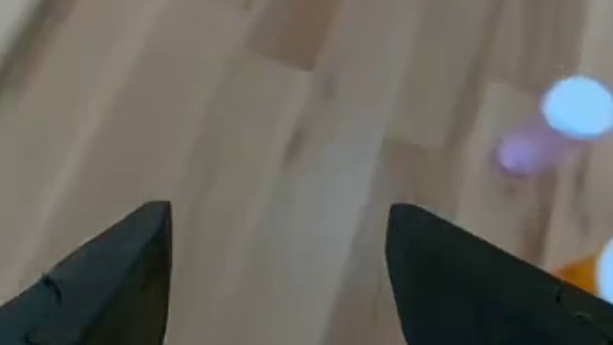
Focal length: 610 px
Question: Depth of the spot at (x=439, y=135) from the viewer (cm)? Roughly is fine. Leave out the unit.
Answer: 32

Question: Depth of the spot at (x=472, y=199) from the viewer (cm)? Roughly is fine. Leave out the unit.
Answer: 31

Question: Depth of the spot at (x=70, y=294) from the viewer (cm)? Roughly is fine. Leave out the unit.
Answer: 7

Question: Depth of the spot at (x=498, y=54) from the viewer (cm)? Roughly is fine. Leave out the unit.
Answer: 34

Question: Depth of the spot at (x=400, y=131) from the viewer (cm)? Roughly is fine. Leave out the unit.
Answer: 31

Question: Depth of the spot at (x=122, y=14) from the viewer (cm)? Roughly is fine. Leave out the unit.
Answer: 31

